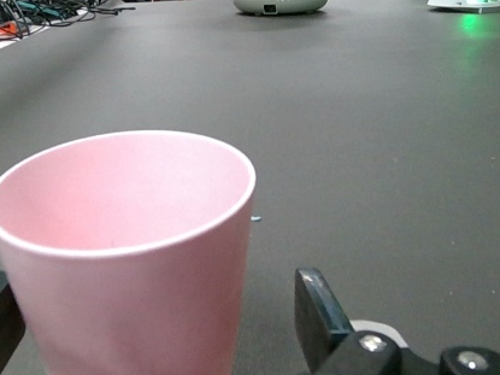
* **three-part fingertip move to the cup at column 122, row 265:** left: 0 centimetres / up: 4 centimetres / back: 6 centimetres
